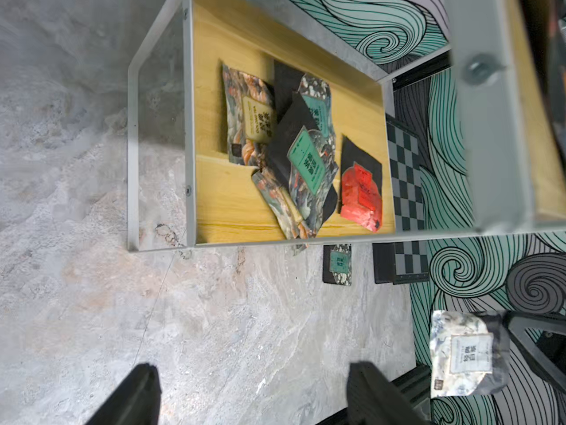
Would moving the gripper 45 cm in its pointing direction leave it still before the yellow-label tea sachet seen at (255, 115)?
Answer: nope
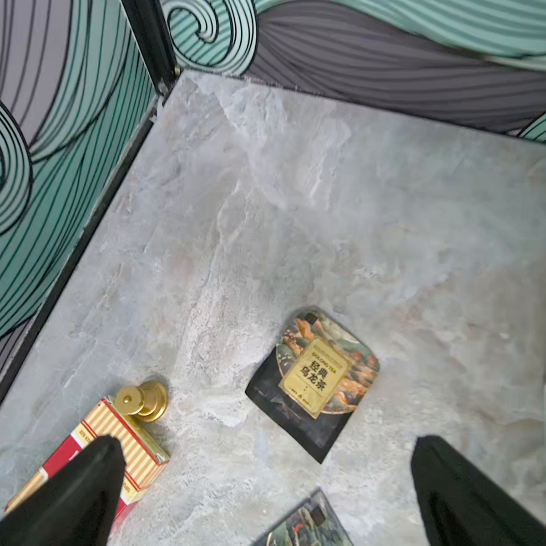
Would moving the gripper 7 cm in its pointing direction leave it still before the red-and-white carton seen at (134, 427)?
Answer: yep
